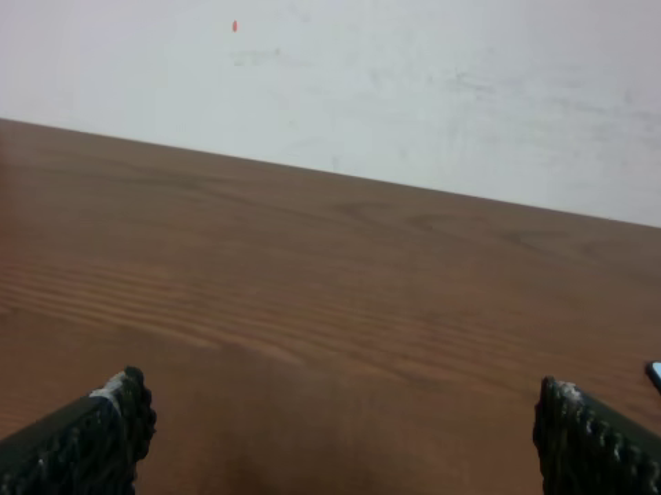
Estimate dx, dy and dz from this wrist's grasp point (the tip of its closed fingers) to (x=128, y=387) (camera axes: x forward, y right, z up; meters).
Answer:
(0.000, -0.045, 0.004)

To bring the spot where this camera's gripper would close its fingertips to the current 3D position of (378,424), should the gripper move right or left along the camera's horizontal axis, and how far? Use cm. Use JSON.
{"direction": "right", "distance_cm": 2.8}

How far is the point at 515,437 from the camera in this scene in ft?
0.94

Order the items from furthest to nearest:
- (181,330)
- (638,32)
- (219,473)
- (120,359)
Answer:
(638,32), (181,330), (120,359), (219,473)

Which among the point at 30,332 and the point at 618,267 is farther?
the point at 618,267

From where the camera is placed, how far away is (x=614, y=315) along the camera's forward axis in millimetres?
414

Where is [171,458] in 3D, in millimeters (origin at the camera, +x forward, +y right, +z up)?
(252, -88, -118)

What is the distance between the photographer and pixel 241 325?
1.140 ft

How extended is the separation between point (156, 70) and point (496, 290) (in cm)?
49.3

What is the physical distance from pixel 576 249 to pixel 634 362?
184mm

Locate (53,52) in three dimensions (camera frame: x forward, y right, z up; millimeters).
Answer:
(586, -357, 251)

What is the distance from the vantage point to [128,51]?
0.57 metres

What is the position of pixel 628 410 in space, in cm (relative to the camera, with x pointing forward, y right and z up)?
(31.5, 21.8, -11.9)

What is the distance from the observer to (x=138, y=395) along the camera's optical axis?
0.321 feet

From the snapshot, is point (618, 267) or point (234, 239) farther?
point (618, 267)

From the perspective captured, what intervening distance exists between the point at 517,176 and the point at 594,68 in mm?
153

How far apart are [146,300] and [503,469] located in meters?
0.28

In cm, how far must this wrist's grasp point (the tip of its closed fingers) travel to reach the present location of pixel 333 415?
20.6

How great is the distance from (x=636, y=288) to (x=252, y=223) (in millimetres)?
414

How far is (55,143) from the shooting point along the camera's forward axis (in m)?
0.59

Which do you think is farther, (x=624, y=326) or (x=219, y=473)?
(x=624, y=326)

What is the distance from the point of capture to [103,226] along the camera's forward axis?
44.3 centimetres

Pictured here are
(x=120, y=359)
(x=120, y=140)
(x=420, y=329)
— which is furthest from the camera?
(x=120, y=140)

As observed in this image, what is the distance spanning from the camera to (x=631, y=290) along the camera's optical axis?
0.45m

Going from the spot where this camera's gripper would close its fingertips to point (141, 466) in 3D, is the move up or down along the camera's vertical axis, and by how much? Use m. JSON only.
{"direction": "down", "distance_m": 0.086}

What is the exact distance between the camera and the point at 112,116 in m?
0.62

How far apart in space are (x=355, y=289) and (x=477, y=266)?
0.14 meters
